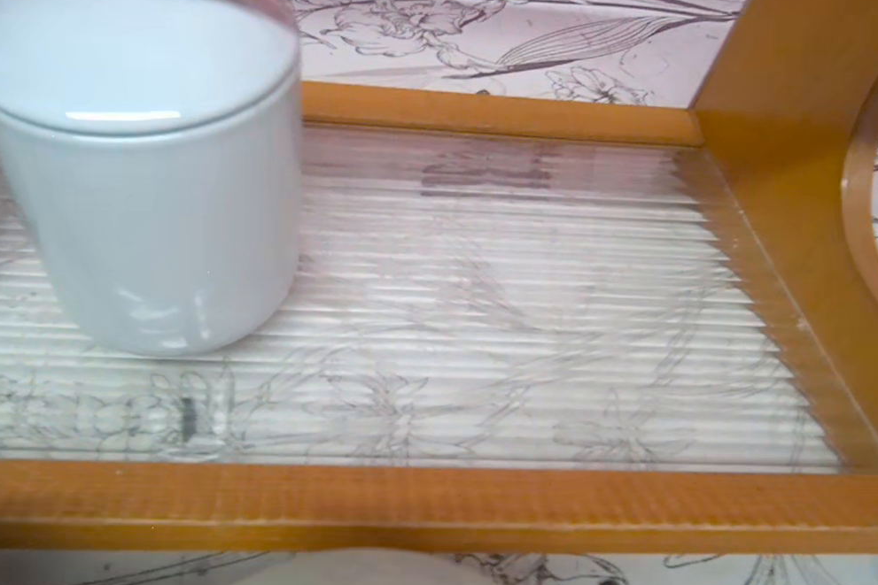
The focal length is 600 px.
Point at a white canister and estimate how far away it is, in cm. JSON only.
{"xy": [126, 51], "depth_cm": 12.1}
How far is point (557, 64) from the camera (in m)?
0.343
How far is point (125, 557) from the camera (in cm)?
15.4
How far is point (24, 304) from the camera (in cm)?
20.0
